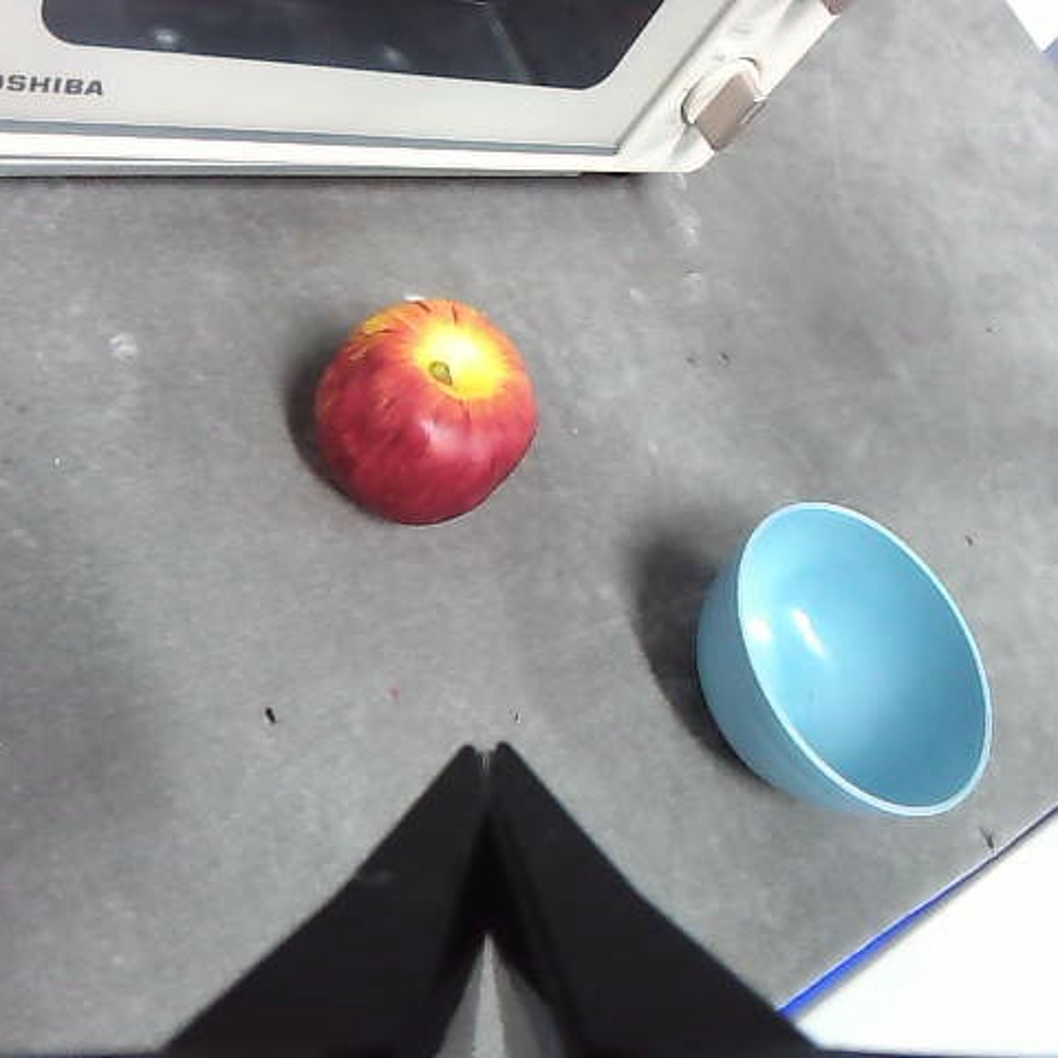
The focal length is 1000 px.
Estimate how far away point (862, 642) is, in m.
0.426
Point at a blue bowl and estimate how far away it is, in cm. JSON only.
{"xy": [840, 673], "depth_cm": 42.7}
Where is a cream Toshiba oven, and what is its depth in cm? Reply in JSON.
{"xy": [27, 87], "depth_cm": 30.7}
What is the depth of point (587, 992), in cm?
7.0
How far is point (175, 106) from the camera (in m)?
0.338
